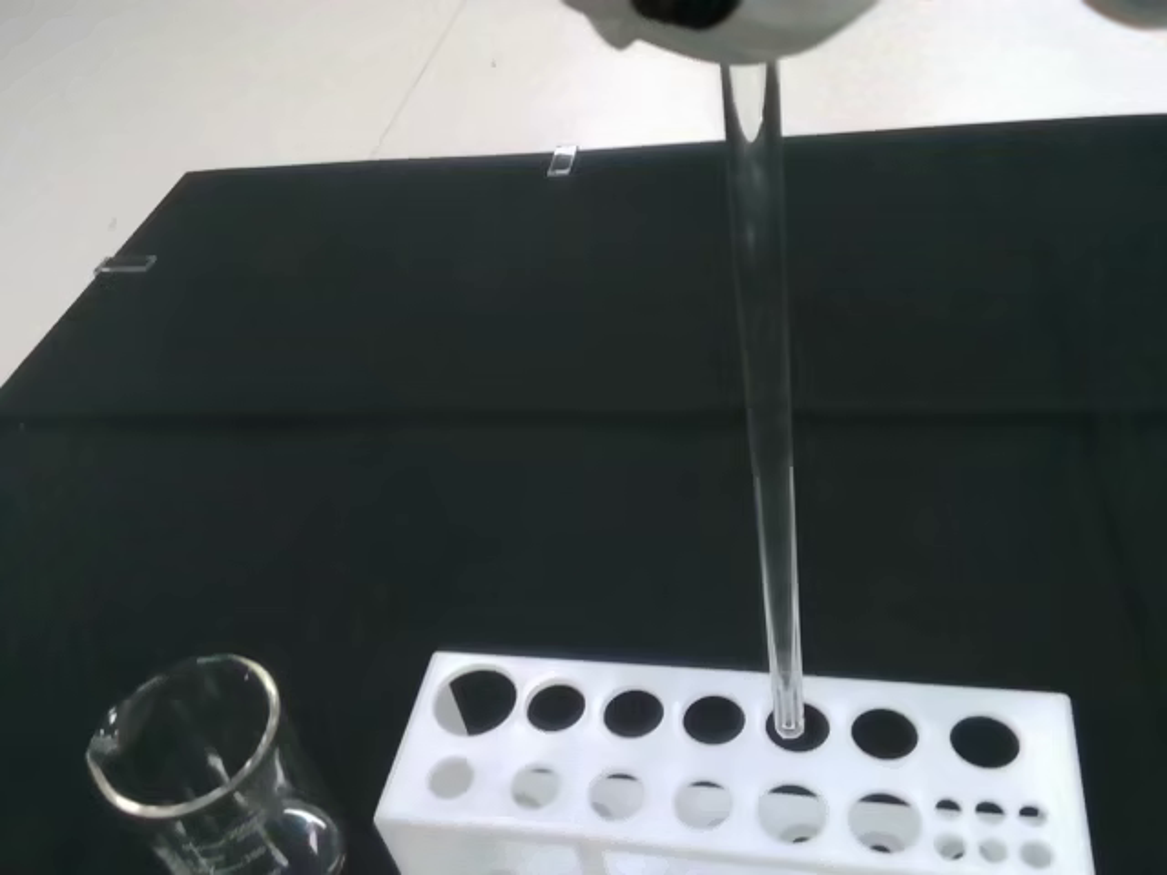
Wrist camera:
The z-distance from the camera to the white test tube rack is 0.392 meters.
